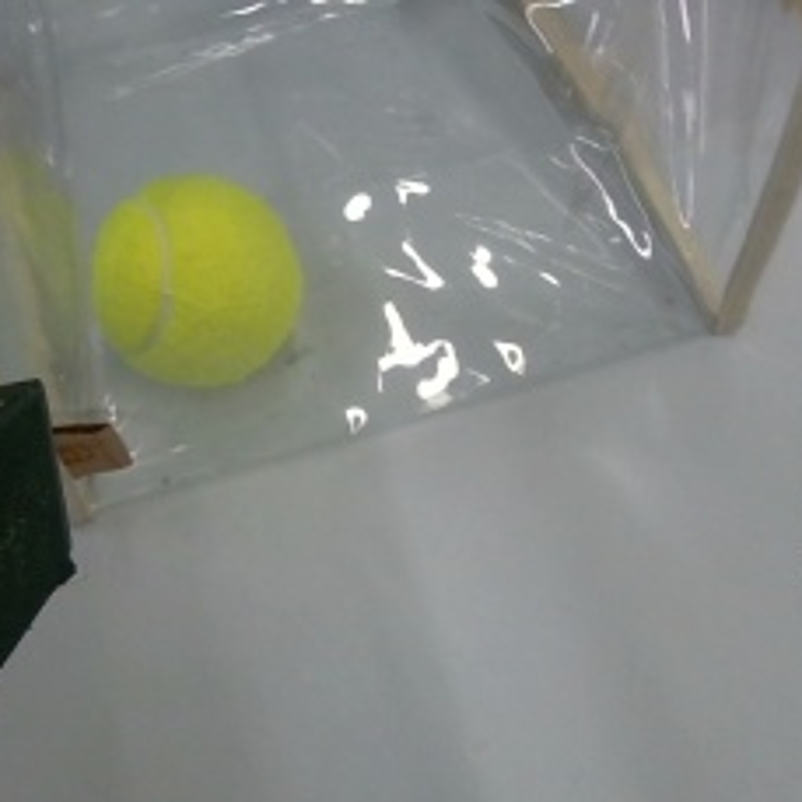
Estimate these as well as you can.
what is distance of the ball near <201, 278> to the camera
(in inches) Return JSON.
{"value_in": 8.7}
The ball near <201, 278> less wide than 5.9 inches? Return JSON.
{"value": true}
